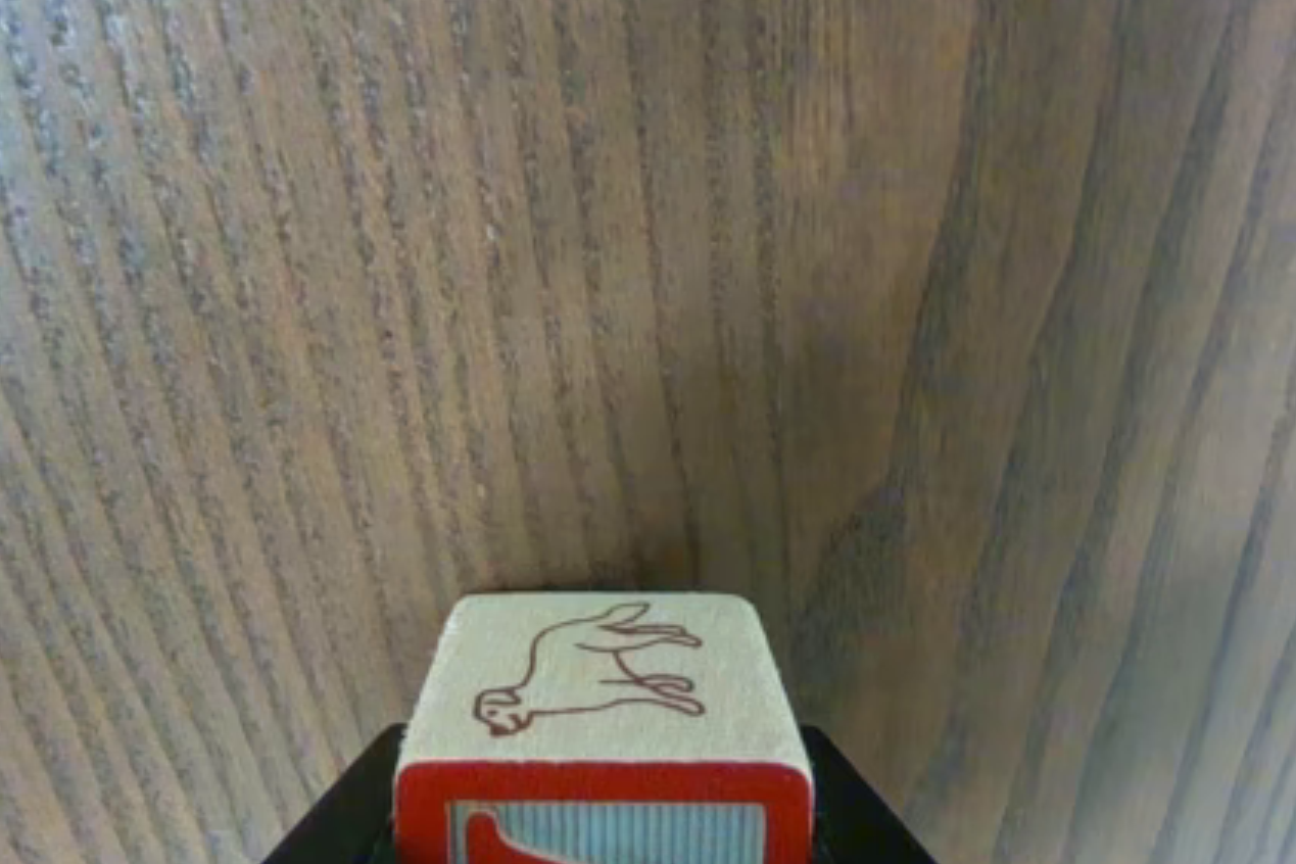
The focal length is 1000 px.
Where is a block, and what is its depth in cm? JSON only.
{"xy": [602, 776], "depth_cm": 7.0}
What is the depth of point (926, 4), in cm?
8.5
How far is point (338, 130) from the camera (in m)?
0.077
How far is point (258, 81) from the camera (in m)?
0.074
